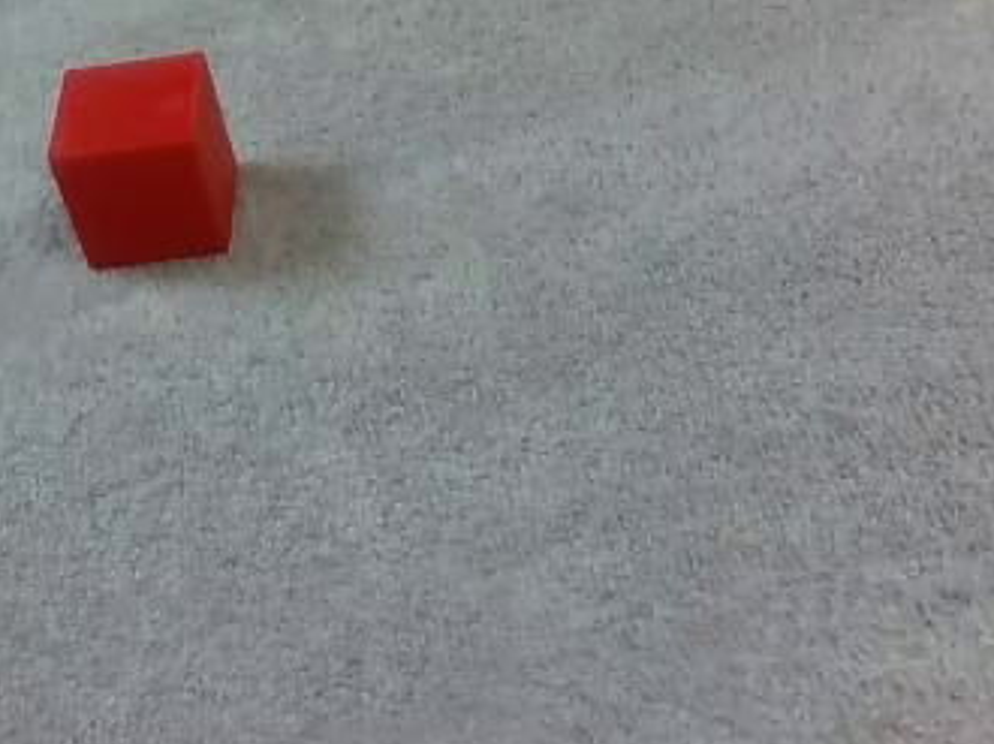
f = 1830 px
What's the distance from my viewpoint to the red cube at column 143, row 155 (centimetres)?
around 45.6 cm
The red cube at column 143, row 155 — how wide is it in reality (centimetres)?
around 5.0 cm
